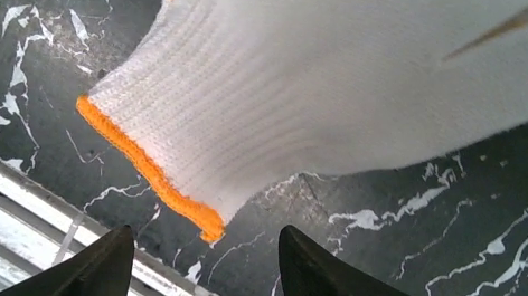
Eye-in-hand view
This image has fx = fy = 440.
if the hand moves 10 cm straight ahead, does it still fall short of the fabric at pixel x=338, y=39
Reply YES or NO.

NO.

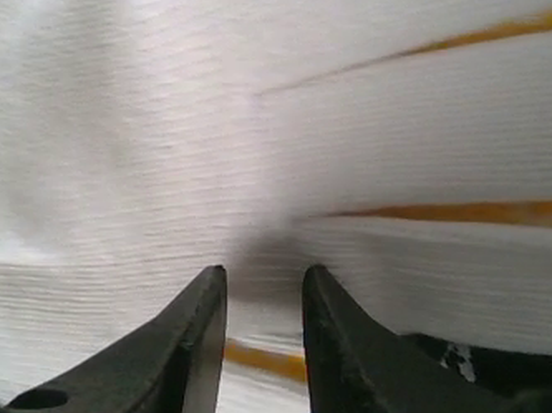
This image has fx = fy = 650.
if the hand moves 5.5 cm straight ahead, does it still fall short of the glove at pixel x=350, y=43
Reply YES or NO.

NO.

